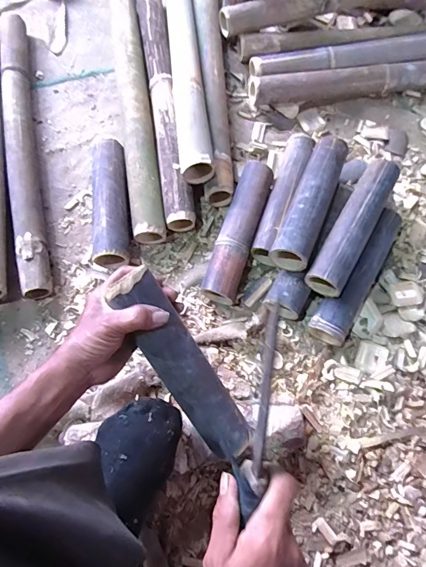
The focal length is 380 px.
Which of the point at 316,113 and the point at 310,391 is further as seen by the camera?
the point at 316,113

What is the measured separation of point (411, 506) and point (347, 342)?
24.8 cm

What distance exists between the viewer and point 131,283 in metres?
0.419

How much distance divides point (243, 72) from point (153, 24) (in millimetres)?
216

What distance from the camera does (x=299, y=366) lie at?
0.616 m

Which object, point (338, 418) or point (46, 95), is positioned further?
point (46, 95)

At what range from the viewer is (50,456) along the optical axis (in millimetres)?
292

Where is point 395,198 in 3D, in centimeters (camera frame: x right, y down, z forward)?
(34.9, -16.2, 72.2)

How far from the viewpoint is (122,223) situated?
2.116ft

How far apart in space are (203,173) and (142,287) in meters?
0.309

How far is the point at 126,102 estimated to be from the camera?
73.6 centimetres

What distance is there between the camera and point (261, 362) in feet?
2.010

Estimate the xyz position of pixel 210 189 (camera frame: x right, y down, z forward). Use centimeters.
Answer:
(-0.4, -16.6, 67.0)

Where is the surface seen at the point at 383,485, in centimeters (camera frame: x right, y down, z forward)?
(25.4, 30.1, 56.2)

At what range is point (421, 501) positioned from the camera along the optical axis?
54.7 cm

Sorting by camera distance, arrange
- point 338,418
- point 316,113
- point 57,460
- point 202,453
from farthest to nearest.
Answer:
point 316,113 > point 338,418 > point 202,453 > point 57,460

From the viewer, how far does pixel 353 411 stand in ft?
1.941

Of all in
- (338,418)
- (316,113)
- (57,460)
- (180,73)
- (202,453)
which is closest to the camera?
(57,460)

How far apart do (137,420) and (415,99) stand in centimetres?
87.6

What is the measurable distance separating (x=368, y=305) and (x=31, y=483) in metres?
0.565

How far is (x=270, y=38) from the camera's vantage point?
0.800 meters

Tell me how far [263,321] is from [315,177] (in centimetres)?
25.7

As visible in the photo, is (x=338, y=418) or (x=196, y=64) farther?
(x=196, y=64)
